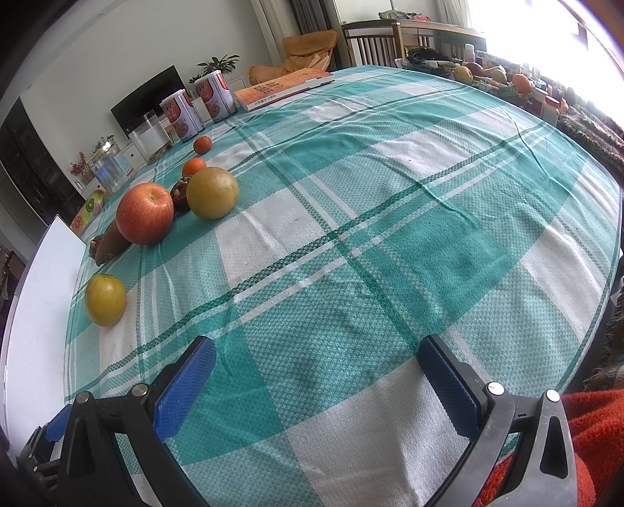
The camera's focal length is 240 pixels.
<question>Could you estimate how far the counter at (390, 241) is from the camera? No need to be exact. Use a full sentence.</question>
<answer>The depth of the counter at (390, 241) is 15 centimeters.</answer>
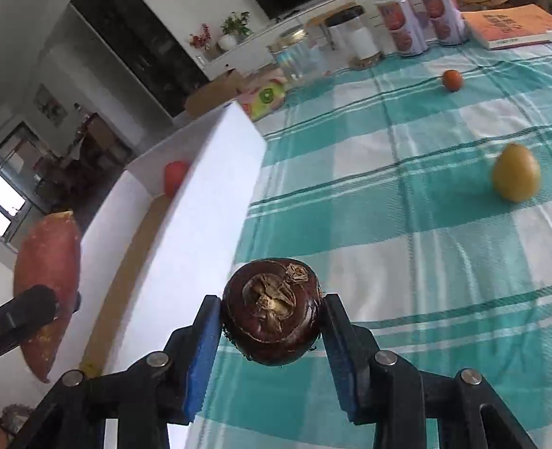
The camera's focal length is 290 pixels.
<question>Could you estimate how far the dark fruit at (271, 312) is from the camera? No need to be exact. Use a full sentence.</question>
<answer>The depth of the dark fruit at (271, 312) is 10 centimeters.</answer>
